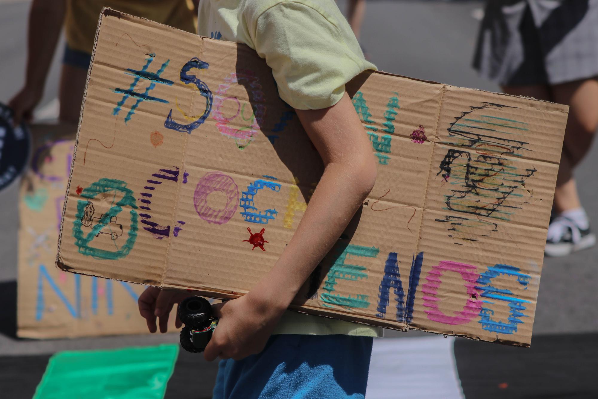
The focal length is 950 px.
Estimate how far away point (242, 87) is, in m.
1.16
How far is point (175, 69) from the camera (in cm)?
115.6
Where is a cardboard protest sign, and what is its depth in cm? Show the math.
Location: (261, 171)
Endpoints: (78, 142), (544, 232)
Span in the image = sqrt((544 - 78)**2 + (232 - 142)**2) = 475 px
Physical span ~ 58.5 cm
Depth = focal length * physical span / span in the image = 950 * 58.5 / 475 = 117.0 cm
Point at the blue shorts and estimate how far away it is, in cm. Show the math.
Location: (299, 369)
Endpoints: (216, 379), (368, 360)
Span in the image = sqrt((368 - 216)**2 + (379 - 360)**2) = 153 px
Physical span ~ 18.6 cm
Depth = focal length * physical span / span in the image = 950 * 18.6 / 153 = 115.5 cm
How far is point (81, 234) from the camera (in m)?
1.15
